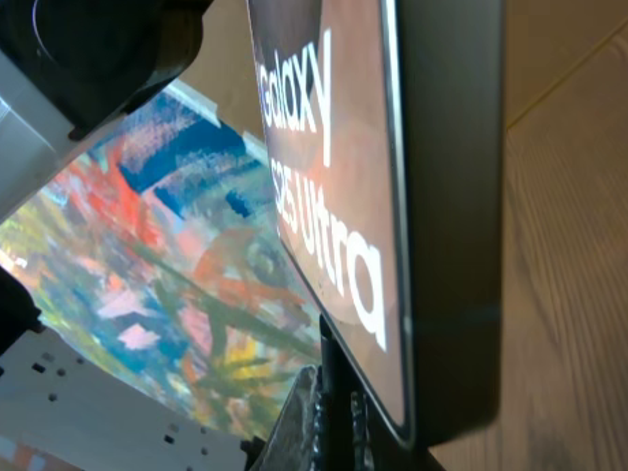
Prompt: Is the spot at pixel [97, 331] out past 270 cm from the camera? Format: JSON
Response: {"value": false}

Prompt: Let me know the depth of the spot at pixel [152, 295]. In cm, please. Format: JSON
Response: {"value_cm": 119.1}

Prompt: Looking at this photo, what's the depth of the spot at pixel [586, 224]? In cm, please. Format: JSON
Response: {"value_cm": 42.3}

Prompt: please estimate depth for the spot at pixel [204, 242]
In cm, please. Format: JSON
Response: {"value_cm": 102.6}

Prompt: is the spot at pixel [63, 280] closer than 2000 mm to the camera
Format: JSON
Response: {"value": true}

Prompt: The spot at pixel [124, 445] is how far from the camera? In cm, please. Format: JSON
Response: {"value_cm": 32.2}

